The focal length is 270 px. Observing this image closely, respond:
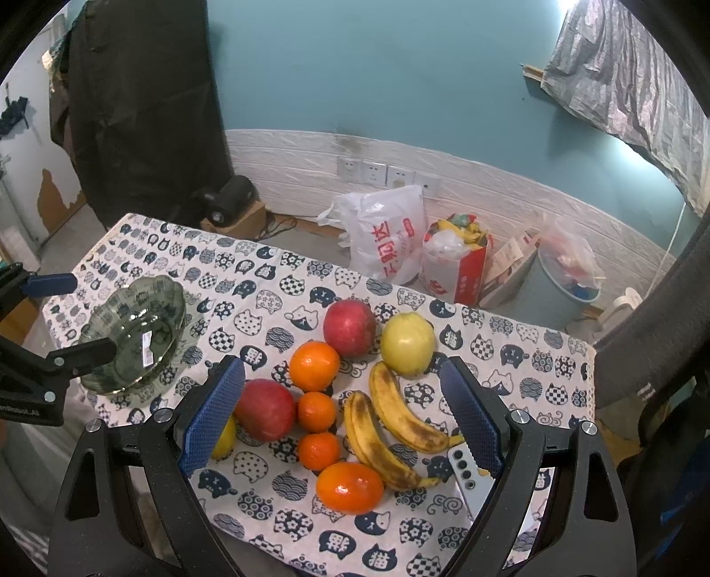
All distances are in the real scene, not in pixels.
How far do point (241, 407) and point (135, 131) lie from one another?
0.863 metres

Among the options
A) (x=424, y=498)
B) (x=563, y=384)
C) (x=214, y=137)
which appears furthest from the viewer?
(x=214, y=137)

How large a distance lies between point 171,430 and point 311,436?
0.746 ft

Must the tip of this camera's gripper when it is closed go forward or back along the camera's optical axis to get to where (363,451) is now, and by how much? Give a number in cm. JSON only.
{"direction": "forward", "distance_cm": 12.9}

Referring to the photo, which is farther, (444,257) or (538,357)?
(444,257)

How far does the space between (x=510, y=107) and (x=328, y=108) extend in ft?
1.761

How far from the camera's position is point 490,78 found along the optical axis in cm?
46.7

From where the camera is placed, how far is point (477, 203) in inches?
29.33

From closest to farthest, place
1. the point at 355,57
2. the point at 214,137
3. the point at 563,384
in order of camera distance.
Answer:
1. the point at 563,384
2. the point at 355,57
3. the point at 214,137

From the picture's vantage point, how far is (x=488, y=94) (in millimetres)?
504

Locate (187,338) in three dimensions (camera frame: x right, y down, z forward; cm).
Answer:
(-23.9, 7.9, 36.9)

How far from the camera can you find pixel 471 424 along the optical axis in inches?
3.23

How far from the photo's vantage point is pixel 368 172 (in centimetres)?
83.5

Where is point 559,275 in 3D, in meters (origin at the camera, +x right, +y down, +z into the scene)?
(0.561, -0.030, 0.548)

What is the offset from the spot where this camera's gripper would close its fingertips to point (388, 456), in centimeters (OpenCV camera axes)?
(4.8, 14.6, 12.4)

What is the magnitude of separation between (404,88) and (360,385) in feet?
2.399

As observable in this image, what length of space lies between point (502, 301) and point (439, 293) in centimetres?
25.2

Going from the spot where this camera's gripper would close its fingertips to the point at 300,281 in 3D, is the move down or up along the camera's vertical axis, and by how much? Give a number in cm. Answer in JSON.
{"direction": "up", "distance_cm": 4.6}

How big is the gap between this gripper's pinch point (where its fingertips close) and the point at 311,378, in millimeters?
185

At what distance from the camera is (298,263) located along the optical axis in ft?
1.463

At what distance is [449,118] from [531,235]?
0.409 m

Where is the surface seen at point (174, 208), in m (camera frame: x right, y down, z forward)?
(-0.628, -0.292, 0.848)

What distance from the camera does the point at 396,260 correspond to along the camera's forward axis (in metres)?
0.828

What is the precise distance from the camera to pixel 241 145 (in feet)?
3.070

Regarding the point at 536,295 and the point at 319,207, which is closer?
the point at 536,295

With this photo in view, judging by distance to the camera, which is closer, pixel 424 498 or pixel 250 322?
pixel 424 498

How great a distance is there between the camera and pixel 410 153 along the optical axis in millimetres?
733
